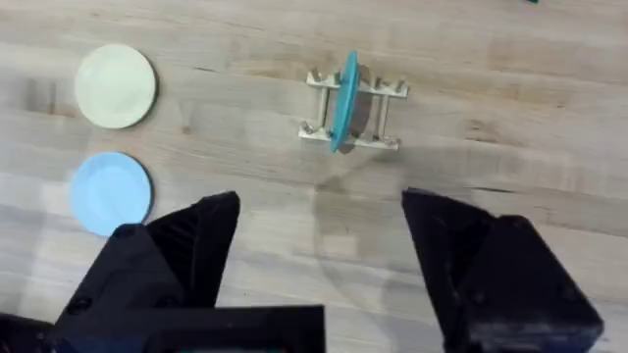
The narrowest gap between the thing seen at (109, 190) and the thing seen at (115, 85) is 3.3 cm.
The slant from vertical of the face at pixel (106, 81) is 90 deg.
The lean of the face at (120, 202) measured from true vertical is 88 deg.
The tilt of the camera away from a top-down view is 6 deg.
